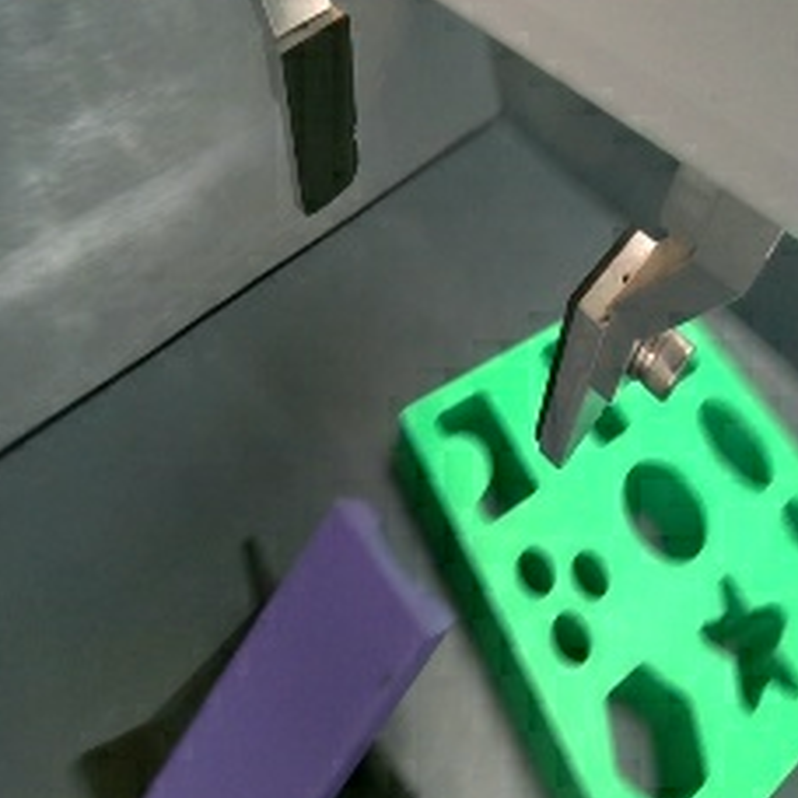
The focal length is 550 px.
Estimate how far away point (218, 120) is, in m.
0.41
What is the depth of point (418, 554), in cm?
35.3
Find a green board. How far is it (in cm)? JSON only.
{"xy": [691, 579], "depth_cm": 31.1}
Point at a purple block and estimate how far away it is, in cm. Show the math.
Location: (344, 638)
Edge pixels: (233, 662), (364, 750)
Apparent size = √((364 - 233)² + (750 - 662)²) = 158 px
Physical size ≈ 6.4 cm
Distance from the camera = focal length × physical size / apparent size = 550 × 6.4 / 158 = 22.3 cm
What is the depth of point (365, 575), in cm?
21.9
